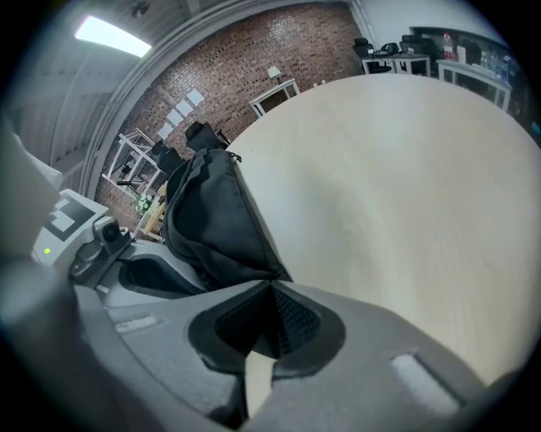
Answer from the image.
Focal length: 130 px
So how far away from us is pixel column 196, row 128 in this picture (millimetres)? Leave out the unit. 1687
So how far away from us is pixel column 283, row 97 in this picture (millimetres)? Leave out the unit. 2092
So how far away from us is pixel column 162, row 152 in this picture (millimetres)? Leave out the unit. 1384
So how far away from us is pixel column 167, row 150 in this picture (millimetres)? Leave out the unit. 1446
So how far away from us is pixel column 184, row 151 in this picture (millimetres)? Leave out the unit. 2244
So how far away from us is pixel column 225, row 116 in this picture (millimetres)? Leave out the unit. 2084
